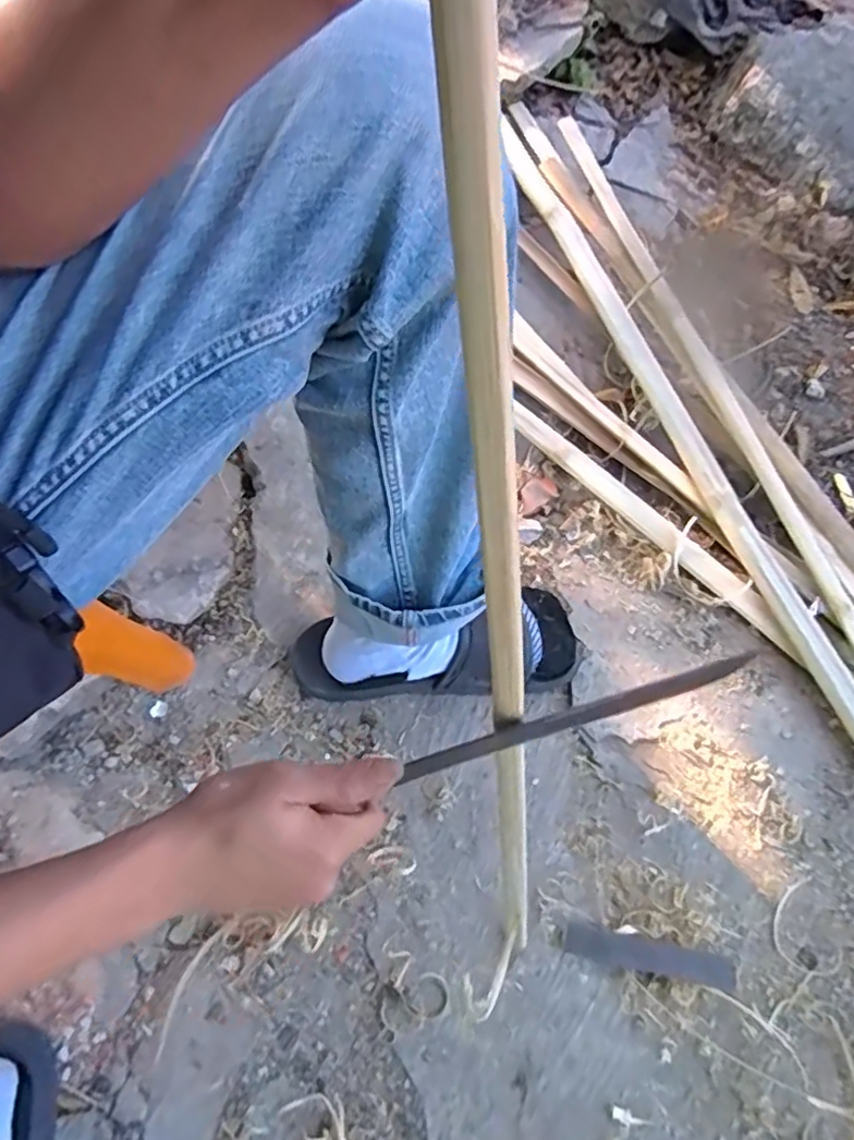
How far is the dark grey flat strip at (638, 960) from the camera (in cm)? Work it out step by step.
Endpoints: (561, 938), (736, 975)
True size: about 15.6 cm
Size in the image = sqrt((736 - 561)^2 + (975 - 938)^2) = 179 px
Focal length: about 660 px
Depth = focal length * true size / size in the image = 660 * 15.6 / 179 = 57.5 cm
